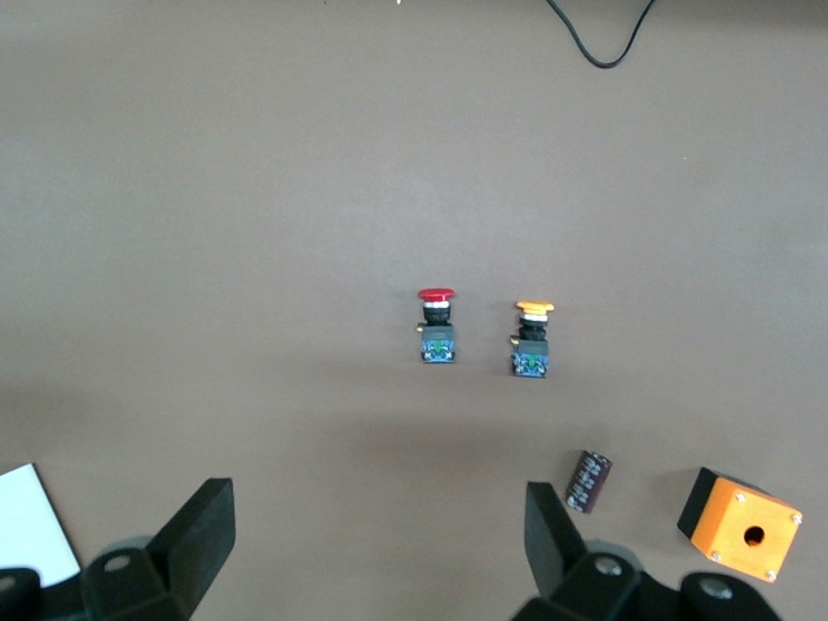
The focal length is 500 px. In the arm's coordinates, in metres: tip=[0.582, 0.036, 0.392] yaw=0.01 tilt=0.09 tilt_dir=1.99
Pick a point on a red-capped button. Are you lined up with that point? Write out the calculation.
Red-capped button: pixel (430, 294)
Spot straight below the gripper: (417, 355)
Gap right in the image ≈ 0.016 m
Gap up in the image ≈ 0.068 m
Image right, in the arm's axes = (cos(yaw), sin(yaw)) = (cos(0.01), sin(0.01)) = (1.000, 0.010)
Image up, in the arm's axes = (-sin(yaw), cos(yaw)) = (-0.010, 1.000)
Move = gap right · image right + gap up · image up = 0.016 · (1.000, 0.010) + 0.068 · (-0.010, 1.000) = (0.015, 0.068) m
Goal = tip + move = (0.582, 0.036) + (0.015, 0.068) = (0.597, 0.104) m
Length of the move = √(0.015² + 0.068²) = 0.070 m
Lined up (within 0.02 m)? 0.070 ≥ 0.02, so no
